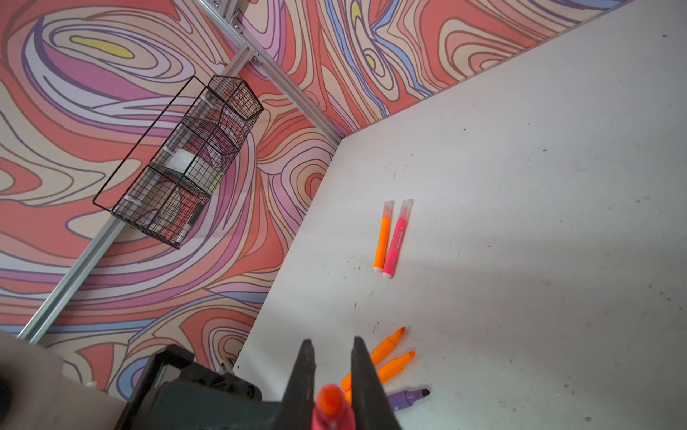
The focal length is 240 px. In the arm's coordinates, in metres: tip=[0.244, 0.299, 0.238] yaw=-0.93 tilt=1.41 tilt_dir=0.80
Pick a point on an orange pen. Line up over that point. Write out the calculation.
Orange pen: pixel (380, 256)
Where the gripper would land: below the image
Error right in the image: about -0.087 m
Error up in the image: about 0.237 m
Image right, in the arm's axes = (cos(yaw), sin(yaw)) = (cos(-0.93), sin(-0.93)) = (0.598, -0.802)
Image up, in the arm's axes = (-sin(yaw), cos(yaw)) = (0.802, 0.598)
Move = error right * image right + error up * image up = -0.087 * (0.598, -0.802) + 0.237 * (0.802, 0.598) = (0.138, 0.211) m
Target = tip + move = (0.244, 0.299) + (0.138, 0.211) = (0.382, 0.510) m
Length of the move = sqrt(0.138^2 + 0.211^2) = 0.252 m
Lined up already (within 0.02 m)? 0.252 >= 0.02, so no
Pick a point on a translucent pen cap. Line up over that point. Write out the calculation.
Translucent pen cap: pixel (406, 205)
Where the gripper would land: below the image
Error right in the image: about -0.016 m
Error up in the image: about 0.309 m
Image right, in the arm's axes = (cos(yaw), sin(yaw)) = (cos(-0.93), sin(-0.93)) = (0.598, -0.802)
Image up, in the arm's axes = (-sin(yaw), cos(yaw)) = (0.802, 0.598)
Move = error right * image right + error up * image up = -0.016 * (0.598, -0.802) + 0.309 * (0.802, 0.598) = (0.238, 0.198) m
Target = tip + move = (0.244, 0.299) + (0.238, 0.198) = (0.482, 0.497) m
Length of the move = sqrt(0.238^2 + 0.198^2) = 0.310 m
Lined up already (within 0.02 m)? 0.310 >= 0.02, so no
